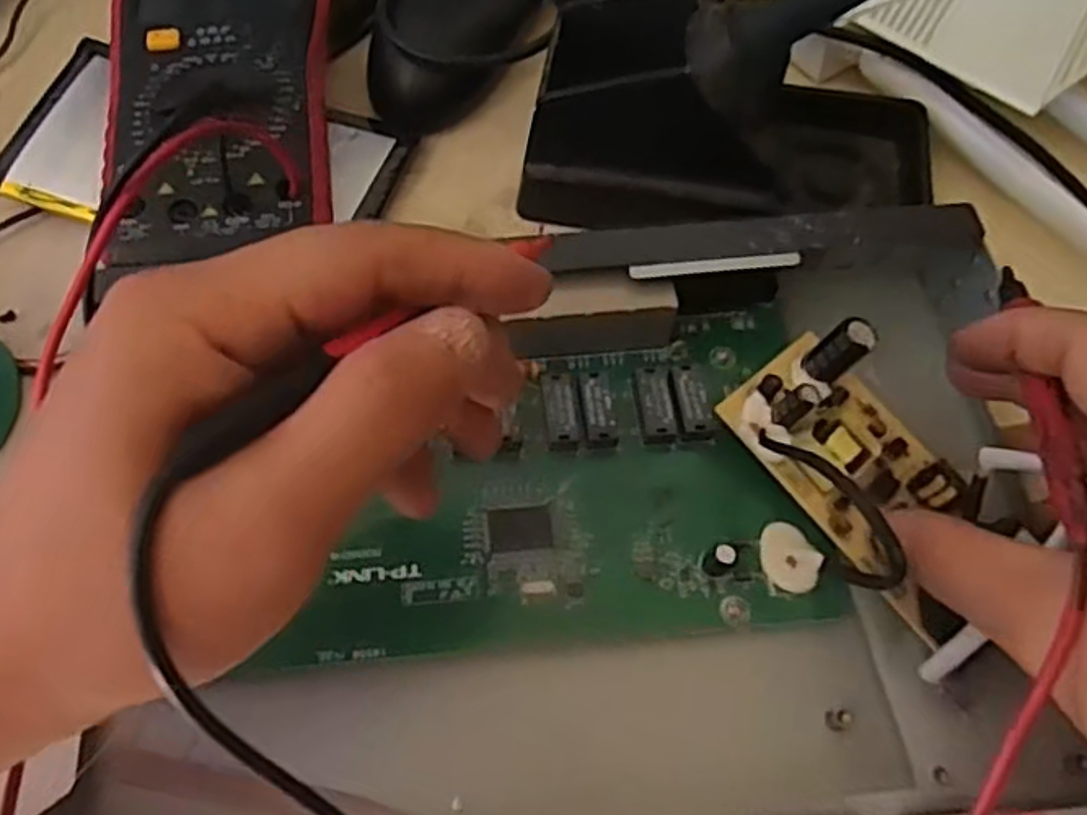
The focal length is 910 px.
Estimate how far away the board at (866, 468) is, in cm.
27.4
